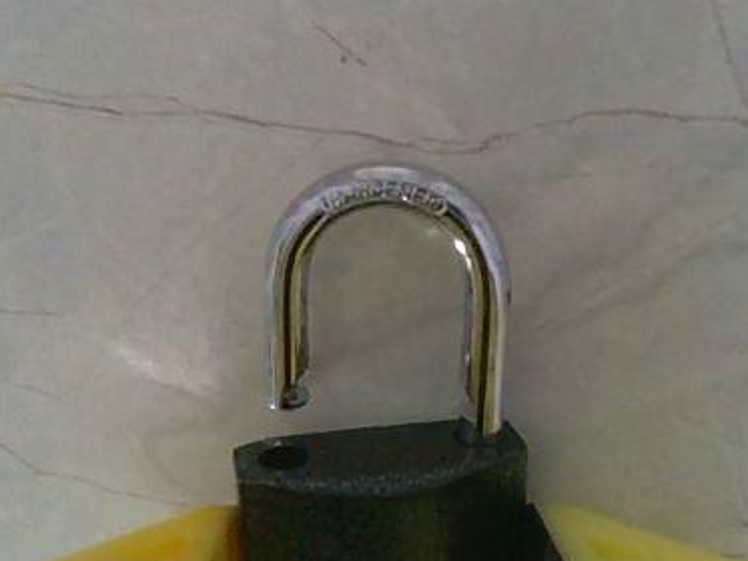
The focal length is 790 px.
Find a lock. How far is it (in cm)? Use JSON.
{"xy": [386, 529], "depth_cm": 8.0}
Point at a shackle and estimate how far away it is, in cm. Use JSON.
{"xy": [420, 189], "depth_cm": 8.5}
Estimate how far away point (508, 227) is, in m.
0.086
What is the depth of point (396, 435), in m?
0.091
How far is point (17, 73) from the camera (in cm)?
9.2
